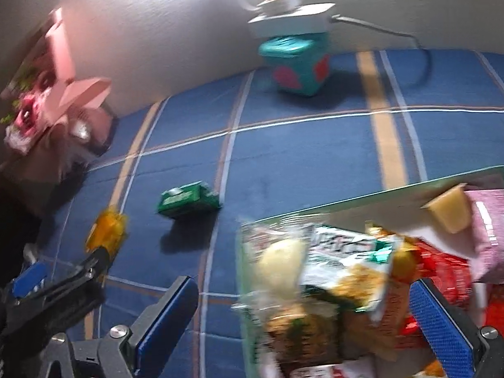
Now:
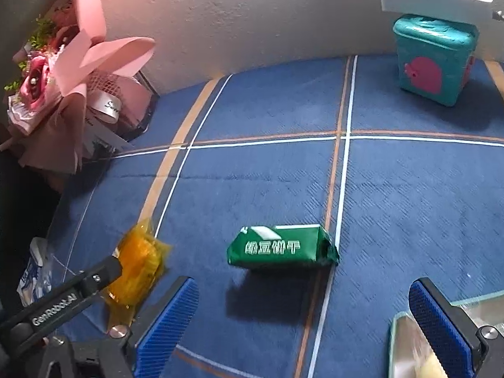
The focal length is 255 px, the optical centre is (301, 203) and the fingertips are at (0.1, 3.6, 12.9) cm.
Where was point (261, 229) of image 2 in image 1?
[172, 190]
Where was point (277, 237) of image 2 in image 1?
[179, 192]
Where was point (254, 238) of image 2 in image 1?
[167, 196]
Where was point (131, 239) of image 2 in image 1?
[103, 217]
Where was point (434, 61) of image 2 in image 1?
[289, 67]
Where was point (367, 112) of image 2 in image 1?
[250, 112]
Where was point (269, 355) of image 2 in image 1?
[183, 273]
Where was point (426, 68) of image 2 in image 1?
[286, 72]
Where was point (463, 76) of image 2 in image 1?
[316, 72]
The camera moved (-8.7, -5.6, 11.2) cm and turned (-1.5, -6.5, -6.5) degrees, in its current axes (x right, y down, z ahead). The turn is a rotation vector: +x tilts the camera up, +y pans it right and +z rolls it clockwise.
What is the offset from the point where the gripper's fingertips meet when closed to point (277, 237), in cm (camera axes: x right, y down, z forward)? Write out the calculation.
Match in image 1: (179, 192)
Lens distortion: large, but it mostly cancels out here
With the camera's turn undone = (179, 192) rotated by (1.5, 6.5, 6.5) degrees = (215, 174)
Disparity in y = 174 − 237 = -63 px
Pixels from centre = 174 − 203 = -29 px
Depth = (focal length × move down − pixels from centre × move ahead) / disparity = (255 × (-5.6) − (-29) × 11.2) / (-63) = (-1428 − (-324.8)) / (-63) = -1103.2 / (-63) = 17.5 cm
Right of the camera = (x − centre x) × depth / focal length = (277 − 301) × 17.5 / 255 = -1.6 cm
Down from the camera = (y − centre y) × depth / focal length = (237 − 203) × 17.5 / 255 = 2.3 cm
Offset = (right, down, depth) − fingertips = (-1.6, 2.3, 17.5) − (0.1, 3.6, 12.9) = (-1.7, -1.3, 4.6) cm
Would the fingertips close on that exact spot? no
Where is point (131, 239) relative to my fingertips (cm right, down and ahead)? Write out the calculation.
Match in image 1: (103, 217)
Lens distortion: too large to triangulate
Estimated depth ≈ 21.3 cm
Right of the camera ≈ -17.1 cm
Down from the camera ≈ 3.6 cm
Offset = (right, down, depth) − fingertips = (-17.1, 3.6, 21.3) − (0.1, 3.6, 12.9) = (-17.2, 0.0, 8.4) cm
Would the fingertips close on that exact spot? no
